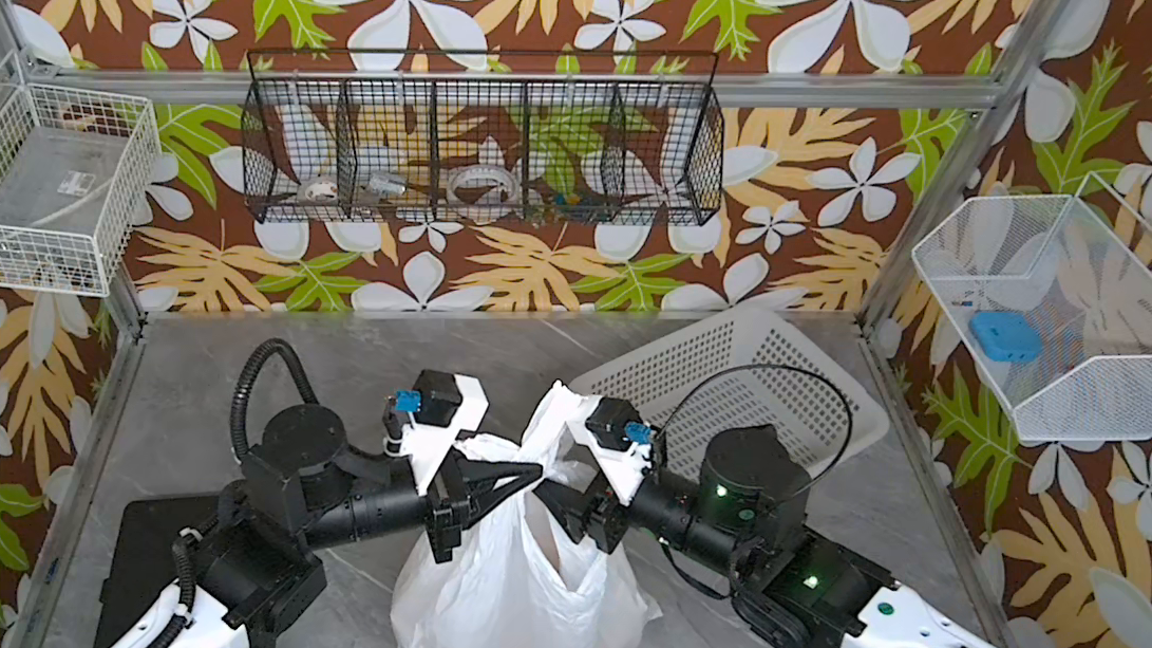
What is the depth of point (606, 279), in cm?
121.6
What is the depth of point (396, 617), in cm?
78.0
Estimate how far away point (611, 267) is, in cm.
120.2
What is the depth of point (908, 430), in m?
1.157
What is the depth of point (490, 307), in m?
1.266
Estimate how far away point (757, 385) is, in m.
1.126
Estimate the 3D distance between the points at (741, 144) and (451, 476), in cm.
70.8
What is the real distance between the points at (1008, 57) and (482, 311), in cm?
75.9
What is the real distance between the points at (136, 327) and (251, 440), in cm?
83.8
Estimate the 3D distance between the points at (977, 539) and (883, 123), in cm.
55.9
